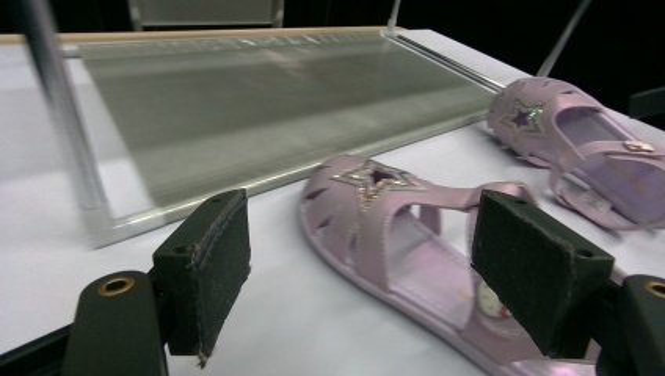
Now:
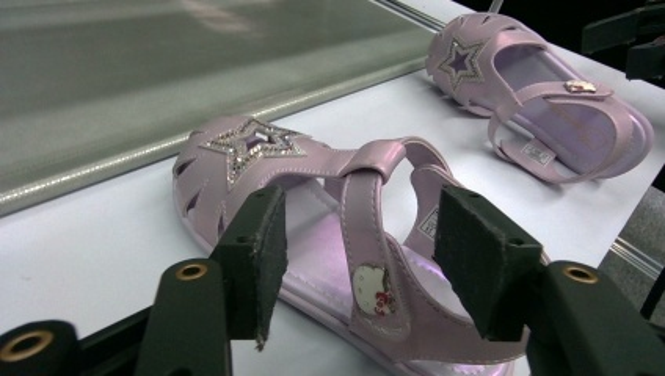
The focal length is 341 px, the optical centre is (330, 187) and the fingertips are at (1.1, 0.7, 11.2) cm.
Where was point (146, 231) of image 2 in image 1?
[277, 244]
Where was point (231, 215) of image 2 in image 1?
[365, 234]
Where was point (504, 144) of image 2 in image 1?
[564, 193]
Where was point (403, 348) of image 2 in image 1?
[515, 350]
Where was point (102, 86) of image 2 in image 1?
[222, 123]
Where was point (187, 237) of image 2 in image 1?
[311, 251]
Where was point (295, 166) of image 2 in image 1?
[421, 199]
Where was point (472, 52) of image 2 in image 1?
[534, 111]
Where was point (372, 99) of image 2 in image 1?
[441, 146]
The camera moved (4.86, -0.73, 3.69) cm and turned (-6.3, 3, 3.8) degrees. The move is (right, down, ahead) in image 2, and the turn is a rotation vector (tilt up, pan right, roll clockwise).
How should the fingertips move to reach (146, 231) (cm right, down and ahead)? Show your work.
In image 1: (277, 244)
Lens distortion: small
With the camera's turn undone = (277, 244) rotated by (6.3, -3, -3.8) degrees = (262, 210)
Parallax in x = 262 - 146 = 116 px
Pixels from centre = 262 - 330 = -68 px
Depth = (focal length * move right - pixels from centre * move ahead) / parallax = (341 * 4.86 - (-68) * 3.69) / 116 = (1657.26 - (-250.92)) / 116 = 1908.18 / 116 = 16.4 cm
Right of the camera = (x - centre x) * depth / focal length = (146 - 330) * 16.4 / 341 = -8.8 cm
Down from the camera = (y - centre y) * depth / focal length = (231 - 187) * 16.4 / 341 = 2.1 cm
From the fingertips = (right, down, depth) - fingertips = (-8.8, 2.1, 16.4) - (1.1, 0.7, 11.2) = (-9.9, 1.4, 5.2) cm
Between the fingers? no
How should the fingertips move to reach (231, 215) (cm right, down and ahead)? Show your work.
In image 1: (365, 234)
Lens distortion: small
With the camera's turn undone = (365, 234) rotated by (6.3, -3, -3.8) degrees = (349, 194)
Parallax in x = 349 - 231 = 118 px
Pixels from centre = 349 - 330 = 19 px
Depth = (focal length * move right - pixels from centre * move ahead) / parallax = (341 * 4.86 - 19 * 3.69) / 118 = (1657.26 - 70.11) / 118 = 1587.15 / 118 = 13.5 cm
Right of the camera = (x - centre x) * depth / focal length = (231 - 330) * 13.5 / 341 = -3.9 cm
Down from the camera = (y - centre y) * depth / focal length = (215 - 187) * 13.5 / 341 = 1.1 cm
From the fingertips = (right, down, depth) - fingertips = (-3.9, 1.1, 13.5) - (1.1, 0.7, 11.2) = (-5.0, 0.4, 2.3) cm
Between the fingers? no
